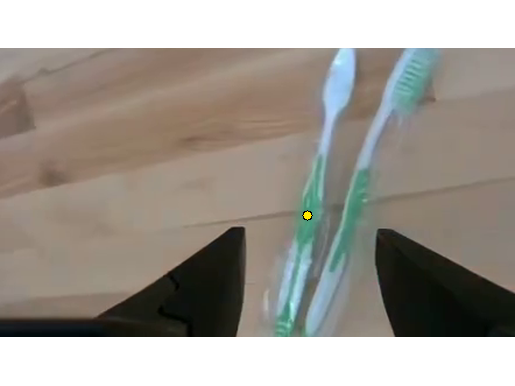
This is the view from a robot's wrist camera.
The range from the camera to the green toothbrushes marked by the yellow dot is 8.7 in.
